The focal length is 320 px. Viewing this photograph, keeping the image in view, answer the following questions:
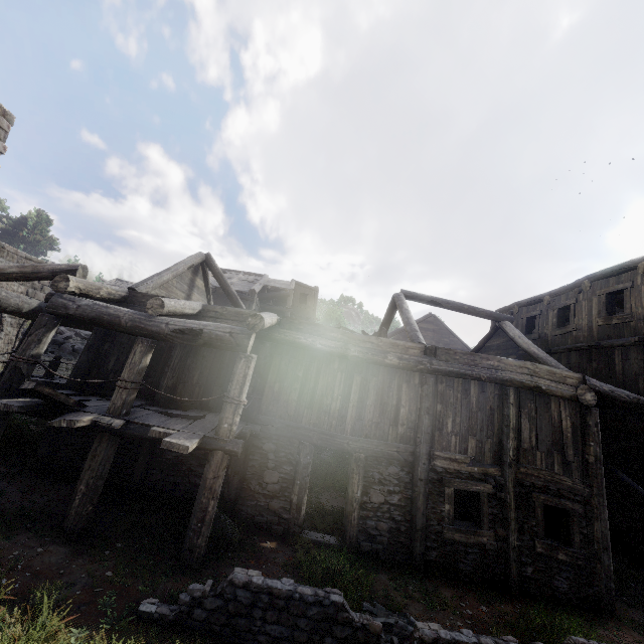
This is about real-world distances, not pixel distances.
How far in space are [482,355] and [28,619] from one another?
1047cm

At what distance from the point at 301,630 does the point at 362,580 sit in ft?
7.80

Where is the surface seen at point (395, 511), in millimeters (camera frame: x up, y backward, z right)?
(-4975, -8445, 1940)

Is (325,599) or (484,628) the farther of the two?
(484,628)

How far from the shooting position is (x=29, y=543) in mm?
5668

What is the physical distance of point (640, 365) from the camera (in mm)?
10578

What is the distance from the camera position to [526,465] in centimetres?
886

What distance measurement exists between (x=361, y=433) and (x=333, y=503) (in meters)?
3.88

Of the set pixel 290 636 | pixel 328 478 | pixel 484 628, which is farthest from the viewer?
pixel 328 478

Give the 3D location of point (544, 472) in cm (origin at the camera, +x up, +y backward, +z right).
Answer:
(-412, -882, 611)

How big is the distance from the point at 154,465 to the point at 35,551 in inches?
118

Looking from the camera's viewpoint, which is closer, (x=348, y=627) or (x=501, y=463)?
(x=348, y=627)

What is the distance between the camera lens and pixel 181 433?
6371 mm

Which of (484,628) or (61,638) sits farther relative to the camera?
(484,628)

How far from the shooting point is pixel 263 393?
8.99 m

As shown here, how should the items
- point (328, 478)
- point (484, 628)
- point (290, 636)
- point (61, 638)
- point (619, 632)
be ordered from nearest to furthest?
point (61, 638)
point (290, 636)
point (484, 628)
point (619, 632)
point (328, 478)

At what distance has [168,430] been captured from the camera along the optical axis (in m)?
6.46

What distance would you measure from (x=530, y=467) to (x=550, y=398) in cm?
204

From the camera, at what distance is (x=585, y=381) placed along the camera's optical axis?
30.8 ft

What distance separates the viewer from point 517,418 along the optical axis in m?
9.18

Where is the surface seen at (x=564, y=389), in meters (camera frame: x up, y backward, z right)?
(-1.96, -9.29, 6.98)

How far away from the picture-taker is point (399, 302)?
13578 millimetres

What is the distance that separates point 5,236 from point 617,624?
7781 cm
